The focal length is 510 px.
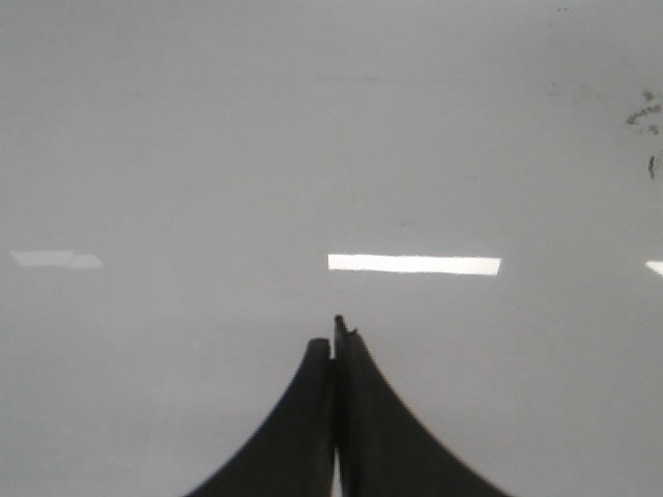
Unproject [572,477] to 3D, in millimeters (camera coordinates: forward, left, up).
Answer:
(306, -145, -144)

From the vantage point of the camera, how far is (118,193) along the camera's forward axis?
1.166ft

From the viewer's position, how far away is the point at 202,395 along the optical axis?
1.096 feet

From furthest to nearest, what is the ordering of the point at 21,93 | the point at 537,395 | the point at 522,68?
the point at 21,93 → the point at 522,68 → the point at 537,395

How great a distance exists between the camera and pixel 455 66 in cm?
34.6

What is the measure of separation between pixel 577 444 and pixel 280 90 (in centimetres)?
29.4

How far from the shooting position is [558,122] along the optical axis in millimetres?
334

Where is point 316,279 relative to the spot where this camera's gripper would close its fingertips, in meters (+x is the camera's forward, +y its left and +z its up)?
(0.219, 0.011, 0.004)

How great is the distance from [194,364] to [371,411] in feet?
0.913

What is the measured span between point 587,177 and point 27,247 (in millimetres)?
377

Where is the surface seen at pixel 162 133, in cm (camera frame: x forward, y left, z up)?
(35.9, 11.6, 7.3)

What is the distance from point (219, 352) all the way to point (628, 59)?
328 millimetres

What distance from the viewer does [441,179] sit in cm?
33.7

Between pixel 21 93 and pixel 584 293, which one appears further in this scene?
pixel 21 93

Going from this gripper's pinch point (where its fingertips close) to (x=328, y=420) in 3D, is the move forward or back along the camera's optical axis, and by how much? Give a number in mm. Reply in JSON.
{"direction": "back", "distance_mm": 34}

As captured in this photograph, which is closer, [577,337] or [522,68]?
[577,337]

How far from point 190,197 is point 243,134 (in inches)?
2.25

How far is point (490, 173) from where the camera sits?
0.334 metres

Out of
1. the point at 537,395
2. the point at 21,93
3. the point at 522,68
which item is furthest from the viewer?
the point at 21,93

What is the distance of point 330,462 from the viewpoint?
68 millimetres

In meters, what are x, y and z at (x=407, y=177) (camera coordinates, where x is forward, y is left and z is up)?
(0.339, -0.053, 0.039)

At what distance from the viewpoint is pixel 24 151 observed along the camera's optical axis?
0.367 m

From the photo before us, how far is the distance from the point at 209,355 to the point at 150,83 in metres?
0.196

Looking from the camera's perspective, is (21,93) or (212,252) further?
(21,93)

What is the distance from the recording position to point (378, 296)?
1.085ft

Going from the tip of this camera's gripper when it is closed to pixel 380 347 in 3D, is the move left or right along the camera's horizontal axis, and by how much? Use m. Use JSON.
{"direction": "right", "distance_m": 0.030}

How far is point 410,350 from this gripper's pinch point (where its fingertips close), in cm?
21.8
